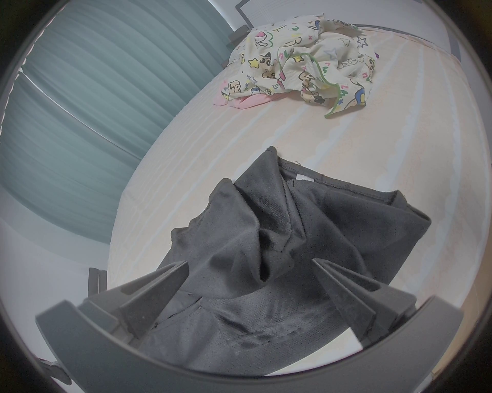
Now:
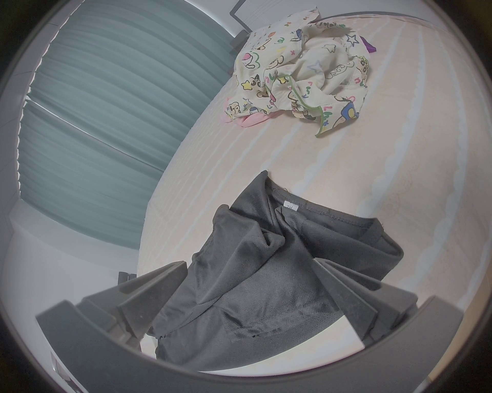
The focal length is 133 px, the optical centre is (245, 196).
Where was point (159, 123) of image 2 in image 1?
[144, 108]
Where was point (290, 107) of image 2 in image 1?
[300, 87]
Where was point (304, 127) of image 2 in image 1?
[311, 109]
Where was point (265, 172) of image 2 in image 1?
[272, 147]
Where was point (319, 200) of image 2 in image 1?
[336, 174]
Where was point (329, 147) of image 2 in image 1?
[340, 127]
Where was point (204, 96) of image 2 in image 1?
[194, 86]
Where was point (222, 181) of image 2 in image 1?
[213, 160]
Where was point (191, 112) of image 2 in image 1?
[179, 101]
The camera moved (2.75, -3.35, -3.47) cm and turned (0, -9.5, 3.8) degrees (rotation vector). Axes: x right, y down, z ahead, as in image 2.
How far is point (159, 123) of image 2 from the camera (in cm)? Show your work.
Match in image 1: (144, 108)
Lens distortion: too large to triangulate
Depth ≈ 116.2 cm
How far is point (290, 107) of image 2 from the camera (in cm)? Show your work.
Match in image 1: (300, 87)
Lens distortion: too large to triangulate
Depth ≈ 18.3 cm
